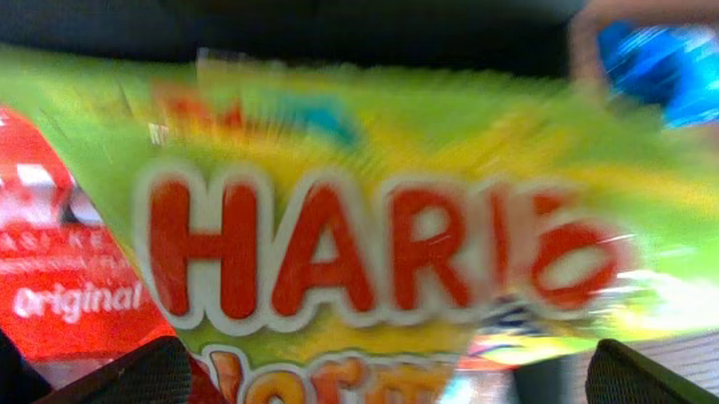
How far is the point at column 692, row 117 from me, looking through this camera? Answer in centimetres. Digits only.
19.0
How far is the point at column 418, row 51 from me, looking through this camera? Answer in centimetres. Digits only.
14.8
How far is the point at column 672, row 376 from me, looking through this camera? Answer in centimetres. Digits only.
7.0
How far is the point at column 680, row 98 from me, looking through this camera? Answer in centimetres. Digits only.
18.3
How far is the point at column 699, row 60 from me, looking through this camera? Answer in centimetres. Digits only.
17.8
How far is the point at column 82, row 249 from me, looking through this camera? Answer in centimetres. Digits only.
11.9
